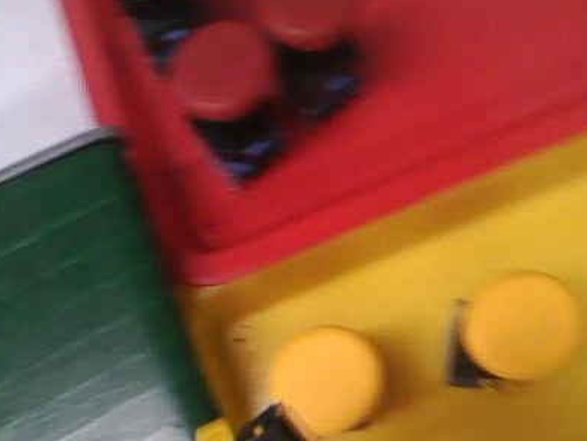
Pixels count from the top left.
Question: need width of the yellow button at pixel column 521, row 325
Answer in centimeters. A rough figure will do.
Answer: About 3cm

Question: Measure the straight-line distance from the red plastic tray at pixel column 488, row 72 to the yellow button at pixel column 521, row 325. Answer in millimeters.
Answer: About 147mm

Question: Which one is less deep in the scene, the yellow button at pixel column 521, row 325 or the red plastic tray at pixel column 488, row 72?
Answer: The yellow button

